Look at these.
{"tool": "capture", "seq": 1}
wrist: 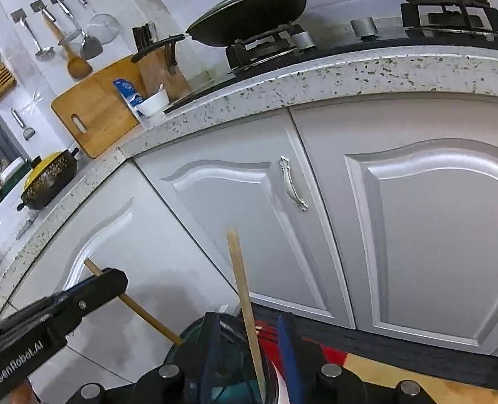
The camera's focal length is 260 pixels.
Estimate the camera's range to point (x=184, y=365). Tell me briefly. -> Around 72 mm.
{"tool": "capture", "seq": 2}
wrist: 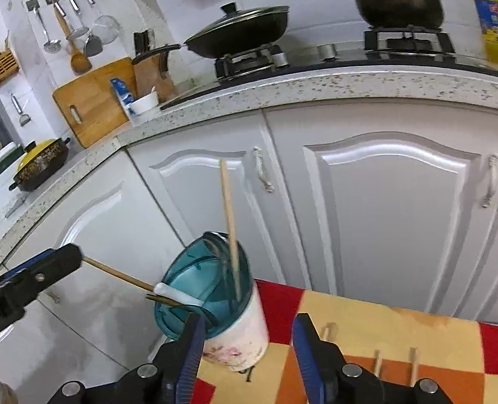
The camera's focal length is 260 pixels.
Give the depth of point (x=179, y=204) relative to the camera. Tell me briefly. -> Somewhere near 765 mm.
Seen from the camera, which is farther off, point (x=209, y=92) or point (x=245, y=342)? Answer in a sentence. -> The farther one is point (x=209, y=92).
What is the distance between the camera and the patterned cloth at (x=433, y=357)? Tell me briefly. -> About 210 mm.
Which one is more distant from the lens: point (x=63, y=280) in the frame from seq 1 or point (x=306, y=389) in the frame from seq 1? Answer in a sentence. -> Point (x=63, y=280) in the frame from seq 1 is farther.
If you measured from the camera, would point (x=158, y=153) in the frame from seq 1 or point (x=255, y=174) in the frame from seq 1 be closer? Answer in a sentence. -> Pretty sure it's point (x=255, y=174) in the frame from seq 1.
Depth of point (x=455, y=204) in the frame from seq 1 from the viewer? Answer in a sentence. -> It's 281 mm away.
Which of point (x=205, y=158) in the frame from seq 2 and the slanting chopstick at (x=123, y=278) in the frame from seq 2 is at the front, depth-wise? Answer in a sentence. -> The closer one is the slanting chopstick at (x=123, y=278) in the frame from seq 2.
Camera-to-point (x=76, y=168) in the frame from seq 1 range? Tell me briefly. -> Looks like 824 mm.
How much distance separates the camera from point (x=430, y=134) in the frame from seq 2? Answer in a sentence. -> It's 338 mm away.
